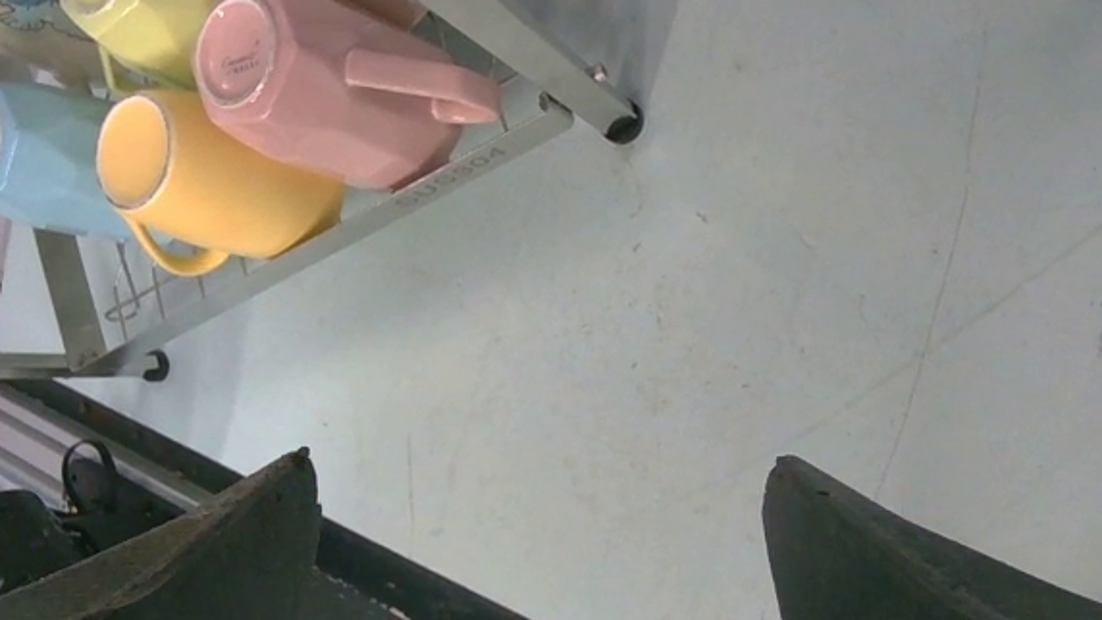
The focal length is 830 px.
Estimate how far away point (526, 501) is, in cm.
47.8
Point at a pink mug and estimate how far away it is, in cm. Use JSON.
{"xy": [328, 87], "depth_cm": 34.9}
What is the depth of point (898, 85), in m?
0.387
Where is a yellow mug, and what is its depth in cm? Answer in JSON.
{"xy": [191, 187], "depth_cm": 38.6}
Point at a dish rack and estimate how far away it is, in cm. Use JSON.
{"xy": [124, 307], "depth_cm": 55.1}
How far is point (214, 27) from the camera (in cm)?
35.2
